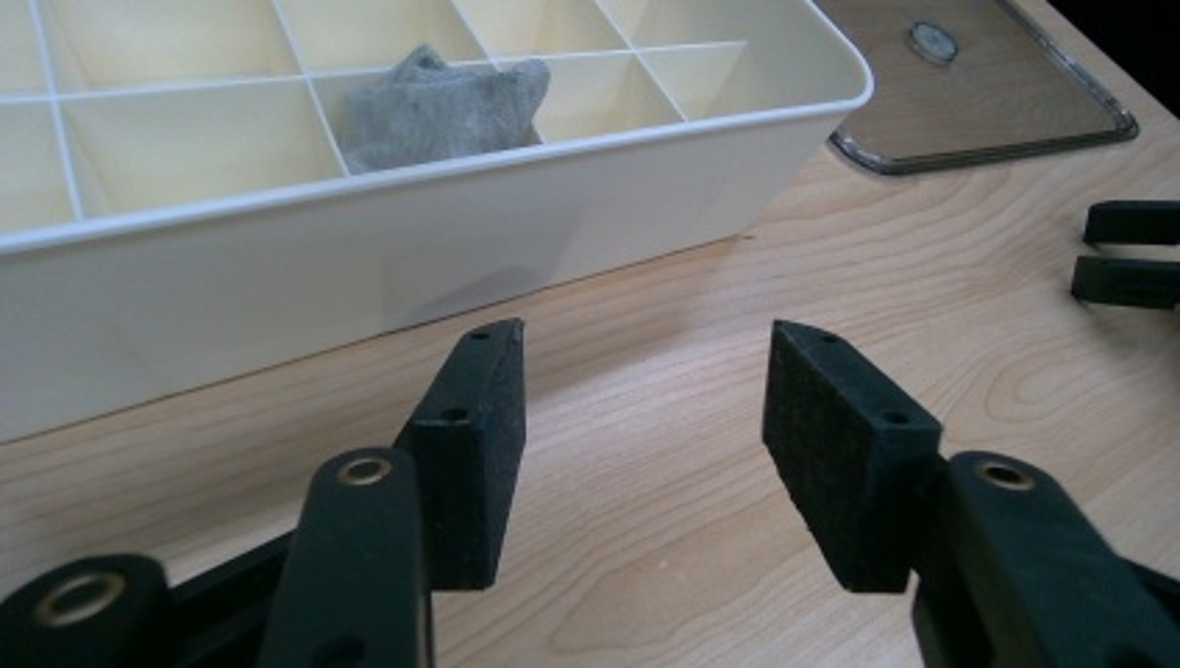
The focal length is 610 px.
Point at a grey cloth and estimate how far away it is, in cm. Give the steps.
Pixel: (441, 112)
Opposite edges: (349, 116), (547, 84)
Span in pixels = √((547 − 349)² + (116 − 84)²) = 201 px
Physical span ≈ 5.8 cm
Depth = focal length × physical span ÷ span in pixels = 610 × 5.8 ÷ 201 = 17.6 cm
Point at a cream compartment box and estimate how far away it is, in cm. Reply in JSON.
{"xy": [210, 257], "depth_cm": 11.9}
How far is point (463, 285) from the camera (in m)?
0.180
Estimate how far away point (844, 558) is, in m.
0.079
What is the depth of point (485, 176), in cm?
13.8
